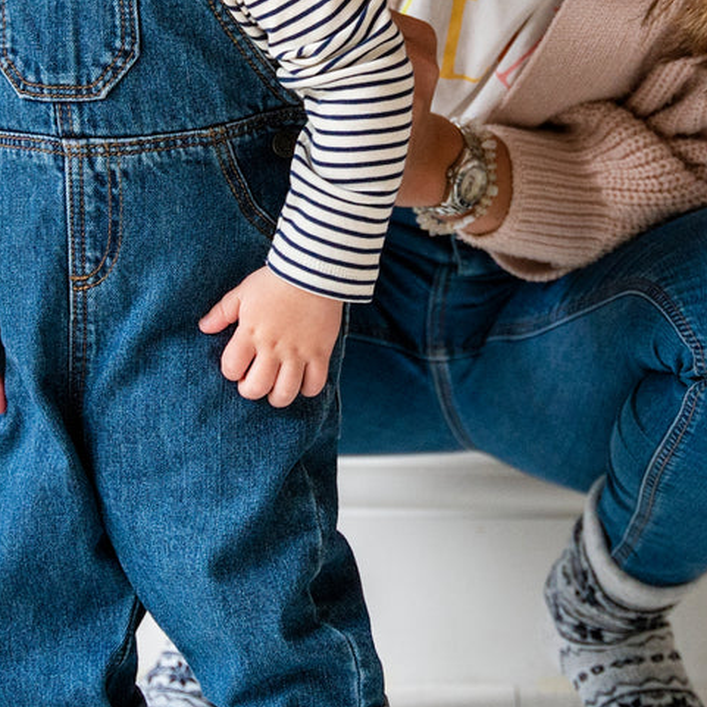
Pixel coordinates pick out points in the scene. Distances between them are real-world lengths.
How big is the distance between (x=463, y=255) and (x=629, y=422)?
0.61 ft

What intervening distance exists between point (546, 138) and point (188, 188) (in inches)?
14.8

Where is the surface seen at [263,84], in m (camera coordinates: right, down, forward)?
(-0.05, -0.16, 1.08)

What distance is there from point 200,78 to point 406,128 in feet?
0.40

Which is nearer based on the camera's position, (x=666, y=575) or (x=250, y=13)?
(x=250, y=13)

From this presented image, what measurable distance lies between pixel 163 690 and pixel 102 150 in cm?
60

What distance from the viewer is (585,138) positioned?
1.39 metres

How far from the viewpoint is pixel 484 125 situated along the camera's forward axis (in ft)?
4.46

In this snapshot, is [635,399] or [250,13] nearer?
[250,13]

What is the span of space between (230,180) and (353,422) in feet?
1.36

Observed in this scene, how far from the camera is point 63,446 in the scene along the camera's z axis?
1.12 meters

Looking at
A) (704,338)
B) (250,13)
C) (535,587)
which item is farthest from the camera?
(535,587)

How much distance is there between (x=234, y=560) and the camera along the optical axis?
43.7 inches

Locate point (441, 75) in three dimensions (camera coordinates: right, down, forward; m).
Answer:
(0.07, -0.21, 1.41)

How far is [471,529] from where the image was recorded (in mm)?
1676

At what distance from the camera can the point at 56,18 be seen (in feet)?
3.48

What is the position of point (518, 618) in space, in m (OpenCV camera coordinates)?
(0.15, 0.23, 1.67)

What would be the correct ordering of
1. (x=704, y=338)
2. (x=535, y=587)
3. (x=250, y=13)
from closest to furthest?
(x=250, y=13), (x=704, y=338), (x=535, y=587)

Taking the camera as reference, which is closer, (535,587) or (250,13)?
(250,13)

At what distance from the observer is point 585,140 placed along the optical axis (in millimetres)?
1391

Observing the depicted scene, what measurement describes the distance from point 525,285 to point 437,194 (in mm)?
174

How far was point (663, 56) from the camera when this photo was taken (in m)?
1.37

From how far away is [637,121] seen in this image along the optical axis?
140 cm
